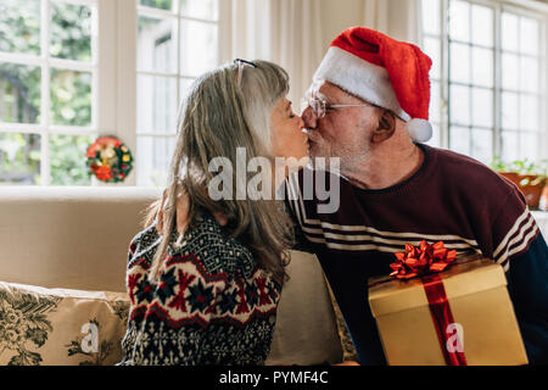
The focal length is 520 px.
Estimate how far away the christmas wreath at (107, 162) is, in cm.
269.3
